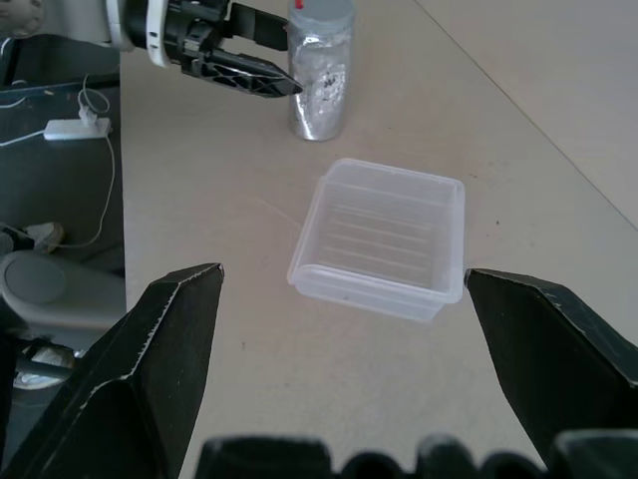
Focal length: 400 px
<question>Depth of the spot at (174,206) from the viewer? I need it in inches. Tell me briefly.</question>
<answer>Estimated at 12.2 inches.</answer>
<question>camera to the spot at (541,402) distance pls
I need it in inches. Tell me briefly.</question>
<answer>Roughly 2.9 inches from the viewpoint.</answer>
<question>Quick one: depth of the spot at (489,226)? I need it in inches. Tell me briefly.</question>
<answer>12.3 inches, roughly.</answer>
